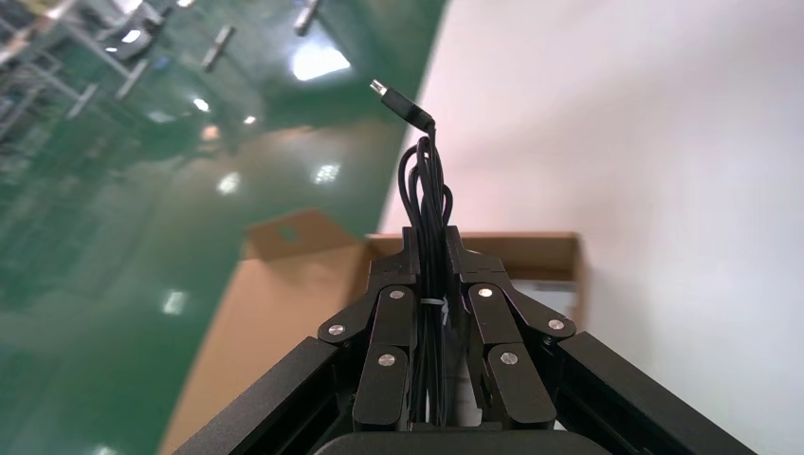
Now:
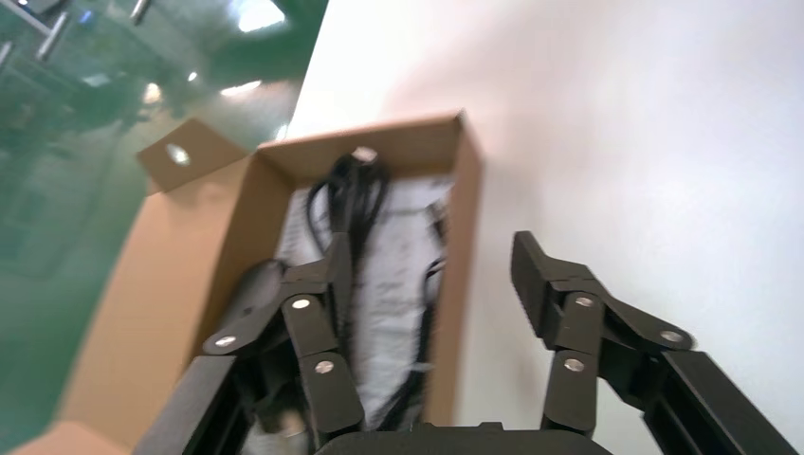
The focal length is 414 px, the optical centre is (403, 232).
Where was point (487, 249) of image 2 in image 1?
hidden
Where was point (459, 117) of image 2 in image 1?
[575, 238]
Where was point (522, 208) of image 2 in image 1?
[624, 327]
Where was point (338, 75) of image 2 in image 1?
hidden
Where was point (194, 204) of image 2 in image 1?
[299, 282]
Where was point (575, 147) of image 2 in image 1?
[680, 274]
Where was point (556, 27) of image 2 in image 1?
[654, 151]
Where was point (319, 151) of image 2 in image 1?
hidden
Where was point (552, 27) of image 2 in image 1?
[650, 151]
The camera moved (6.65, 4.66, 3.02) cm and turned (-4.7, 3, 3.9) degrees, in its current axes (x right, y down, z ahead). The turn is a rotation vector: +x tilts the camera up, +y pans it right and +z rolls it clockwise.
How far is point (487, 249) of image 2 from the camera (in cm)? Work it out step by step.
Same point in image 1: hidden, so can't triangulate
Depth by eye ≈ 25.8 cm
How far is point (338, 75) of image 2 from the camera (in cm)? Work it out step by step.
Same point in image 1: hidden, so can't triangulate
Depth by eye ≈ 40.1 cm
